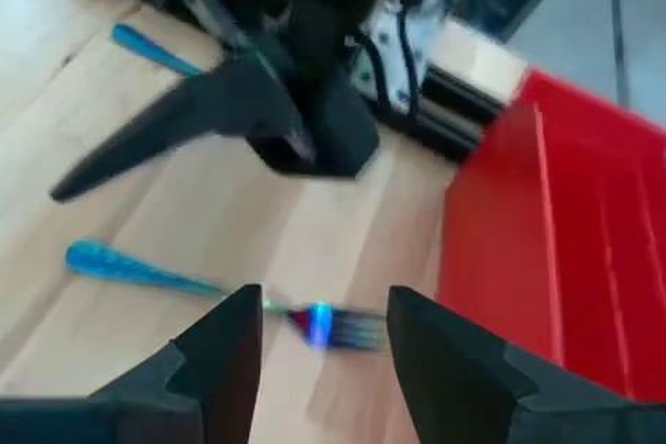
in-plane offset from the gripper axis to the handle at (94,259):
left: 4.3 inches; down: 1.6 inches
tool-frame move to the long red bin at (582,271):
right: 7.1 inches; down: 2.9 inches; forward: 6.5 inches
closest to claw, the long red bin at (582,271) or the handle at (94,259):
handle
